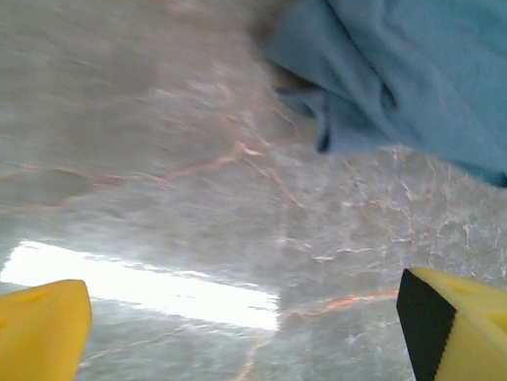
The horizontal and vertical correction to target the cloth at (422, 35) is 8.3 centimeters to the right and 4.0 centimeters up.
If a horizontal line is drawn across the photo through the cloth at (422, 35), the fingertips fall below it.
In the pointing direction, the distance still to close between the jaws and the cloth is 11.4 centimeters.
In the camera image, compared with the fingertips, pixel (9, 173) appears higher.
